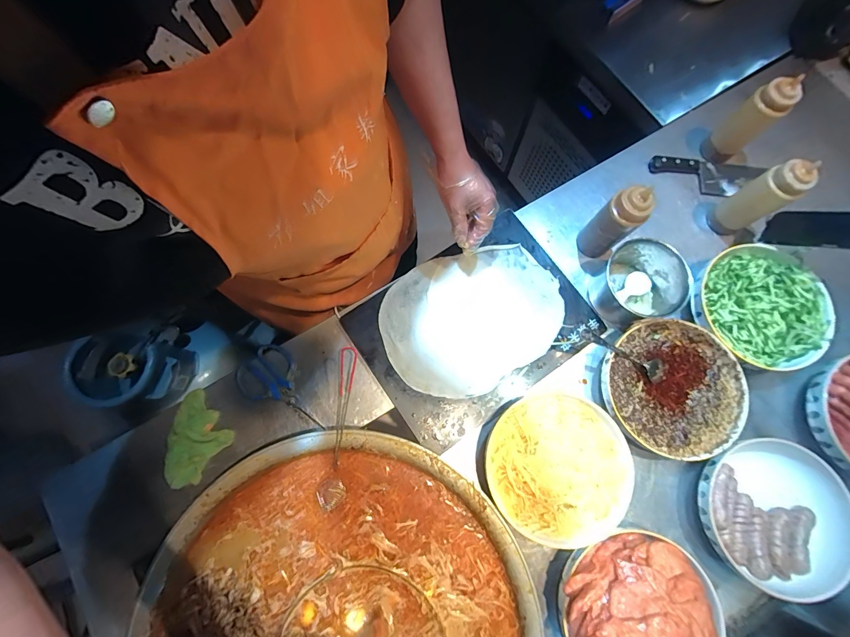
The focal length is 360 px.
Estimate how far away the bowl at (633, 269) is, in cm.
66.1
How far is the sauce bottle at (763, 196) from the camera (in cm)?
66.2
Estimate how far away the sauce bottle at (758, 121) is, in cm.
68.9
